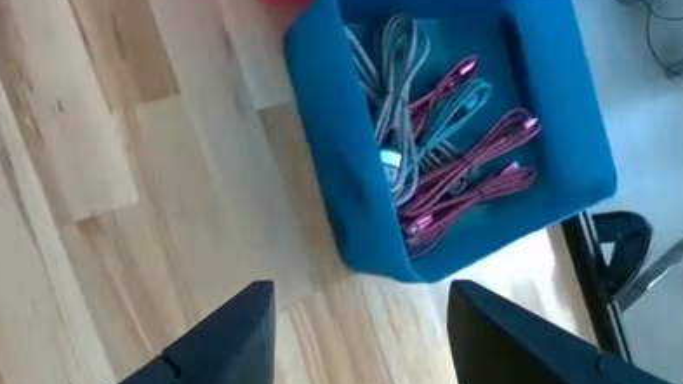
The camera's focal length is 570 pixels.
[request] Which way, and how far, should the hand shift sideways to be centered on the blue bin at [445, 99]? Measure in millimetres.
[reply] 84 mm to the right.
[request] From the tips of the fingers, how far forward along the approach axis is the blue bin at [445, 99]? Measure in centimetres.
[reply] About 32.5 cm.
